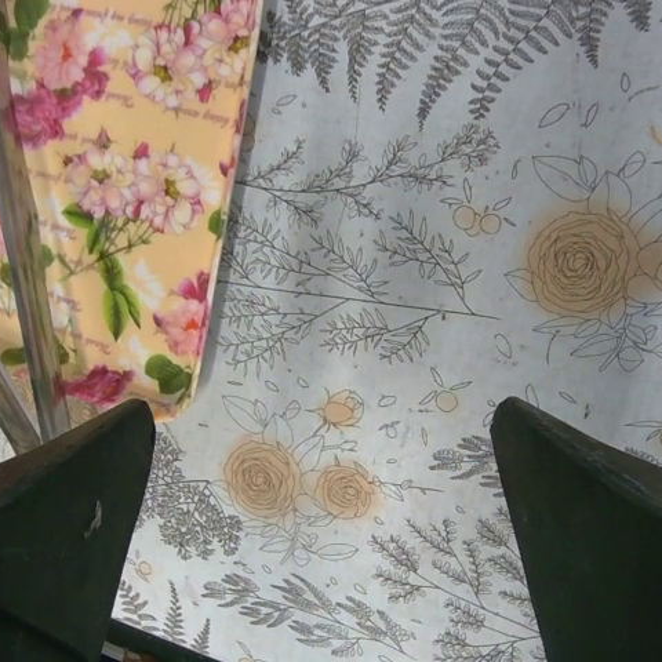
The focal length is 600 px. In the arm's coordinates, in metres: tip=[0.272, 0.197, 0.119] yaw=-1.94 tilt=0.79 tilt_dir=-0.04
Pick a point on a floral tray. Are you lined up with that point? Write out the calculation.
Floral tray: at (131, 83)
Going straight down, the gripper lands at: (408, 345)
Error right in the picture ≈ -0.126 m
Error up in the picture ≈ 0.117 m
Picture right, in the arm's axes = (cos(yaw), sin(yaw)) = (cos(-1.94), sin(-1.94)) = (-0.361, -0.933)
Picture up, in the arm's axes = (-sin(yaw), cos(yaw)) = (0.933, -0.361)
Move = error right × picture right + error up × picture up = -0.126 × (-0.361, -0.933) + 0.117 × (0.933, -0.361) = (0.155, 0.075) m
Target = tip + move = (0.272, 0.197) + (0.155, 0.075) = (0.427, 0.272) m
Length of the move = √(0.155² + 0.075²) = 0.172 m
Lined up (within 0.02 m)? 0.172 ≥ 0.02, so no
